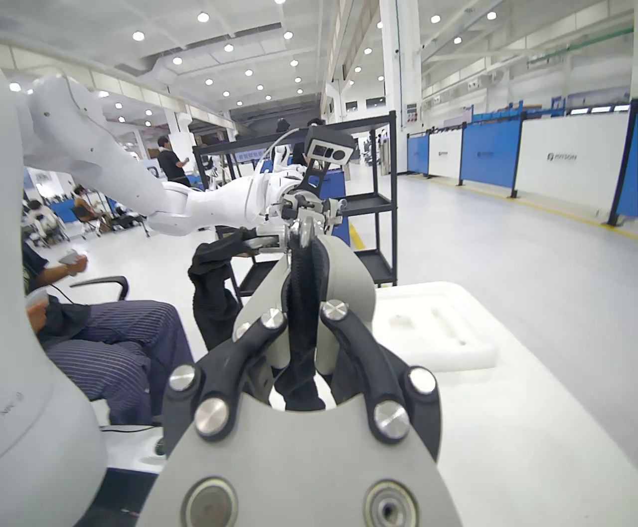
Relative to the camera, pixel <406, 272> sits at a depth of 185 centimeters.
The range offset of pixel <201, 68> beyond pixel <110, 323> is 501 centimeters.
Comparing how far the lock located at <297, 231> and pixel <536, 349> are from the camera, the farther is pixel <536, 349>.
Measured from the camera, pixel <260, 37> is 522 centimeters away.
In this image, pixel <509, 326> is behind pixel <313, 499> by roughly 121 centimeters.
In the real scene, the lock located at <297, 231> and pixel <313, 499> are separated by 9 centimeters, point to point.
